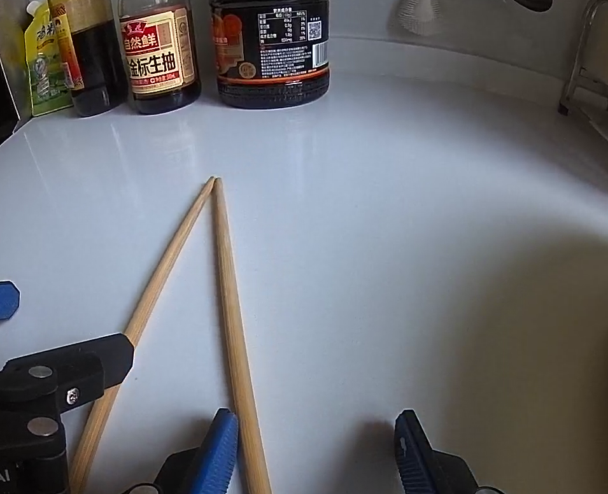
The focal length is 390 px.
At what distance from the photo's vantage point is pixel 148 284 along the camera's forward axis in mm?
167

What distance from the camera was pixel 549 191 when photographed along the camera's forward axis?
23.3 centimetres

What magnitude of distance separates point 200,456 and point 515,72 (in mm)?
471

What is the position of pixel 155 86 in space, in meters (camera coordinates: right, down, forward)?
(-0.132, -0.152, 0.318)

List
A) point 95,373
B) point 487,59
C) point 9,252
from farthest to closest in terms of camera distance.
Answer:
1. point 487,59
2. point 9,252
3. point 95,373

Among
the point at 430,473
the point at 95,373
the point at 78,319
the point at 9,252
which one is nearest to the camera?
the point at 430,473

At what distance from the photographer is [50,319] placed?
6.26 inches

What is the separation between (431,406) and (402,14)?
15.48 inches

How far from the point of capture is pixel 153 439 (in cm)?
11.6

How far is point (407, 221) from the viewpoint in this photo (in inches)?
7.93

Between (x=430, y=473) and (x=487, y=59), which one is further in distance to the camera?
(x=487, y=59)

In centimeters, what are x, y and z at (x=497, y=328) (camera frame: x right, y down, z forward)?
(8.2, 3.1, 14.8)

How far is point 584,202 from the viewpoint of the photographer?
0.228m

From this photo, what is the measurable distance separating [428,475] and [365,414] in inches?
1.87

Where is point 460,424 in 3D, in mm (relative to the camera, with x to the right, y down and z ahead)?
(55, 59, 117)

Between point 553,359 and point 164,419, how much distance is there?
0.515 ft

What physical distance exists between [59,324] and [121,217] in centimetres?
7.9

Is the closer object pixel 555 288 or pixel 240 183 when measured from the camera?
pixel 555 288

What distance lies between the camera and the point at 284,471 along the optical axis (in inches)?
4.25

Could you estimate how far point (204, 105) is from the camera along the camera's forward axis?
1.127ft

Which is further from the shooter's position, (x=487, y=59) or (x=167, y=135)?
(x=487, y=59)

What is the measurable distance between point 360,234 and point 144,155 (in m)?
0.179

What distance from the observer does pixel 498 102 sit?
36.4 centimetres
